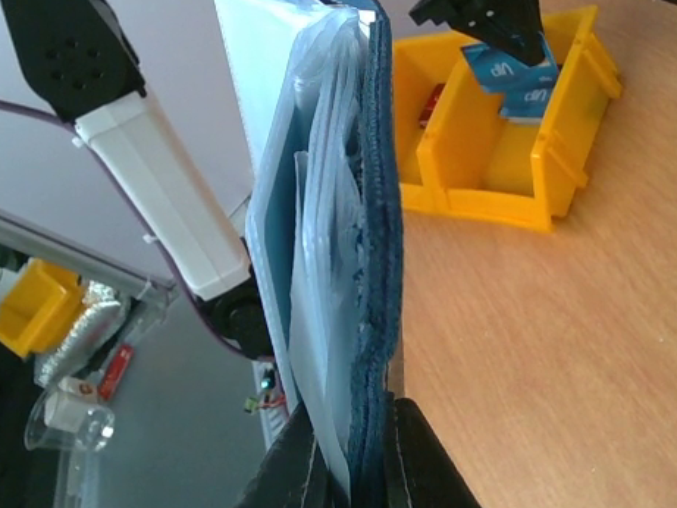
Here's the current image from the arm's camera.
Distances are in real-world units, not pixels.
Pixel x=245, y=303 from pixel x=338, y=110, distance?
46.7 centimeters.

pixel x=667, y=372 further than 20 centimeters from cam
Write 1 for yes and 0 for no.
1

I need to know which is nearer the camera, pixel x=85, y=69 or pixel x=338, y=110.
Pixel x=338, y=110.

Camera distance of pixel x=245, y=303?
53.5 centimeters.

Is it pixel x=194, y=11 or pixel x=209, y=219 that's farther from the camera?
Pixel x=194, y=11.

Let me know the depth of pixel x=480, y=90.
52.5 centimeters.

